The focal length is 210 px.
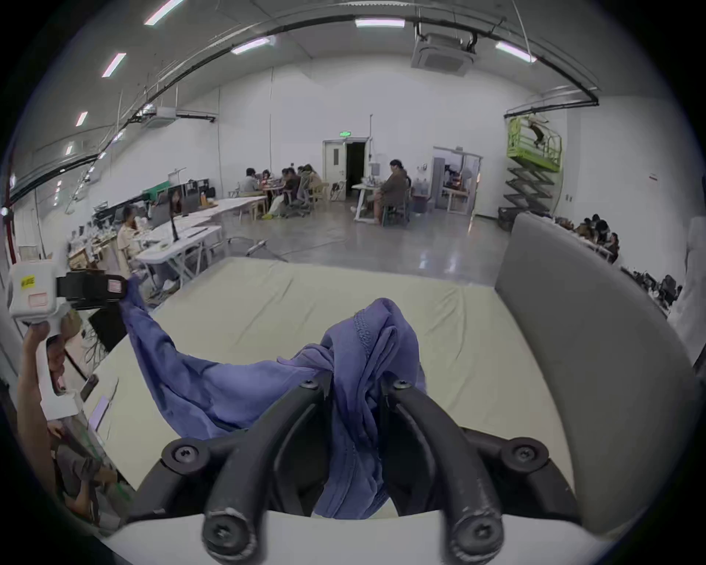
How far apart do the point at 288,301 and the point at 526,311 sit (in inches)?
47.05

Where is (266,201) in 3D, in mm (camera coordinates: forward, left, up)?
(4656, 2135, 2026)

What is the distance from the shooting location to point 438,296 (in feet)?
3.545

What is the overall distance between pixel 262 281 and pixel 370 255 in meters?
1.863

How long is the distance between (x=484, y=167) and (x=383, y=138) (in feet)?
11.167

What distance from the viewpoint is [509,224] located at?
482.8 cm

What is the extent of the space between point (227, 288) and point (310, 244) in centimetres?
214.1

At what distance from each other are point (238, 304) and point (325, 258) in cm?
178.7

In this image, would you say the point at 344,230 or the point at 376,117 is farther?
the point at 376,117

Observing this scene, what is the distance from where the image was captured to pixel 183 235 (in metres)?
1.223

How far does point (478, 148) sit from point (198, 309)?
7707 mm

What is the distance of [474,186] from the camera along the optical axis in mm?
5633

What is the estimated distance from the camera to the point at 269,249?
2.914 meters

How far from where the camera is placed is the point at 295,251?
286.8cm

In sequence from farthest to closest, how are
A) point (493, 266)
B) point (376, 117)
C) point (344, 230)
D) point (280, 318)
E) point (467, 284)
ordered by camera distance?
point (376, 117) → point (344, 230) → point (493, 266) → point (467, 284) → point (280, 318)

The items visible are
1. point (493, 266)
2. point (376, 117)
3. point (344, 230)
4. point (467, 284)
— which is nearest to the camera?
point (467, 284)

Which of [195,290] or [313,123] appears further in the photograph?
[313,123]

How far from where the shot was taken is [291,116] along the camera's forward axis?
538.0 cm

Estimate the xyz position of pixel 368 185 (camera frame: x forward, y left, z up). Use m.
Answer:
(4.051, -0.326, 2.014)

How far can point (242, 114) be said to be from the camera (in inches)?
210.94

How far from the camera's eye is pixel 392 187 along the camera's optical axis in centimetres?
362.5

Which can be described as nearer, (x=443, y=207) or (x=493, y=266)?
(x=493, y=266)

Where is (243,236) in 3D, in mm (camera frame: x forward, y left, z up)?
(3534, 2056, 873)
